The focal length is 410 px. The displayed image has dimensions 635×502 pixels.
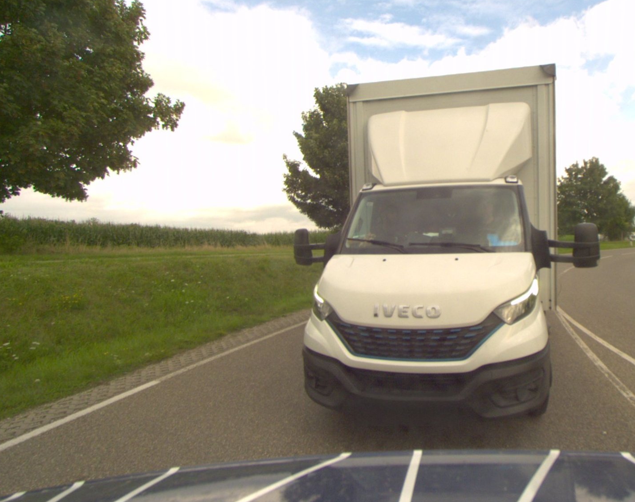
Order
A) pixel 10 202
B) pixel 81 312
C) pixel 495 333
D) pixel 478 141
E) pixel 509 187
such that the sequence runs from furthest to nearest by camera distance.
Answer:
pixel 10 202 → pixel 81 312 → pixel 478 141 → pixel 509 187 → pixel 495 333

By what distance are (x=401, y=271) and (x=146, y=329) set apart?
663 cm

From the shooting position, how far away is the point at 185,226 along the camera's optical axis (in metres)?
33.8

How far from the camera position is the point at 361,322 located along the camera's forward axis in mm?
2935

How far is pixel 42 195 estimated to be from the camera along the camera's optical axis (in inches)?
546

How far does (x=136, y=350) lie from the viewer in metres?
7.10

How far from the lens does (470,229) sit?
14.7 feet

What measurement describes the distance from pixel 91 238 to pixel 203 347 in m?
24.1

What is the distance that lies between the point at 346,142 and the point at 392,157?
101 cm

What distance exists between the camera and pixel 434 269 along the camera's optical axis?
2.86m

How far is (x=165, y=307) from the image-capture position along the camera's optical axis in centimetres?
931

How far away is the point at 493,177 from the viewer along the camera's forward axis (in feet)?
12.2

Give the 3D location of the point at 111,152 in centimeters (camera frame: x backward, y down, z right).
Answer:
(-1476, -310, -601)

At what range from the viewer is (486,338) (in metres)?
2.51

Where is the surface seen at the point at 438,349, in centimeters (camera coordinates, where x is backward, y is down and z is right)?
(-256, 65, 82)

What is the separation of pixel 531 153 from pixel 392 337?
2932mm

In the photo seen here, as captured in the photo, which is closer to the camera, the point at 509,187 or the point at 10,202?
the point at 509,187

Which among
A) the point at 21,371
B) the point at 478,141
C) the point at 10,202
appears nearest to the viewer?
the point at 478,141

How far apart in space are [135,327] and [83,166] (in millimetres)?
8409

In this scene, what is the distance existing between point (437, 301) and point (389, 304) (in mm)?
349

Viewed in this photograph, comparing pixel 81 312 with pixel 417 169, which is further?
pixel 81 312

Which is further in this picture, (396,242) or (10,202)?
(10,202)

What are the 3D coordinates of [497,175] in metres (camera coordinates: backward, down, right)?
(-3.72, -0.76, 1.82)
